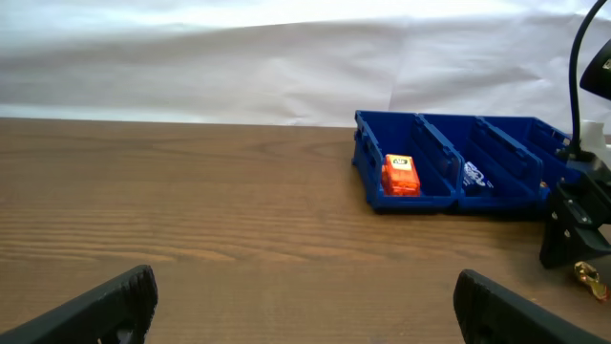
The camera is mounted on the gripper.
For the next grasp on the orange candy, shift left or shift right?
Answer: Right
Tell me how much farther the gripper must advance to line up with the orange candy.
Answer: 11.3 in
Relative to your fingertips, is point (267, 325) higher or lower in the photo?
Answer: Lower
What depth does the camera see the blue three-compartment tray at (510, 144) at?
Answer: 16.1 in
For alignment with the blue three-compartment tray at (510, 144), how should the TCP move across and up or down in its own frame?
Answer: Right 10.2 in, down 3.0 in
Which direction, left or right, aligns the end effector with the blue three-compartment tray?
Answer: Right
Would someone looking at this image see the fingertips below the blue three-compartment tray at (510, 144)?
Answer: Yes
